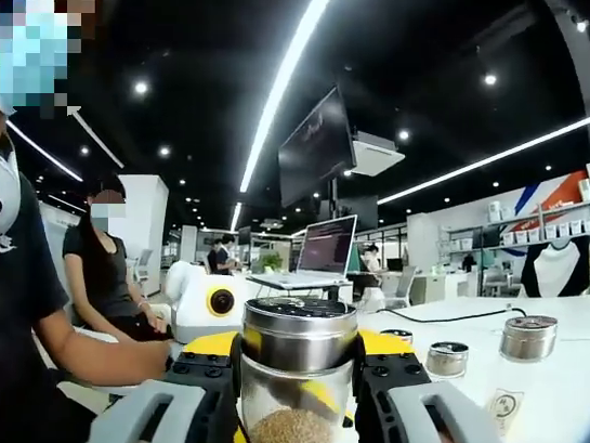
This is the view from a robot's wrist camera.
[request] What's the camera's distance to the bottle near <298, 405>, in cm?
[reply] It's 7.5 cm away.
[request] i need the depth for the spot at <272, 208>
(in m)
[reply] 6.146 m or so.
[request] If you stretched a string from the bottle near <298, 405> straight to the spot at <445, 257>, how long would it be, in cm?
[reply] About 563.0 cm.
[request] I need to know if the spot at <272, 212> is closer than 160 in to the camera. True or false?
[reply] false
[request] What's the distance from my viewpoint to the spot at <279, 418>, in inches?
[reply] 2.9 in.
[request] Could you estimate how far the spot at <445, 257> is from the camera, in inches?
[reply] 174.6 in from the camera.
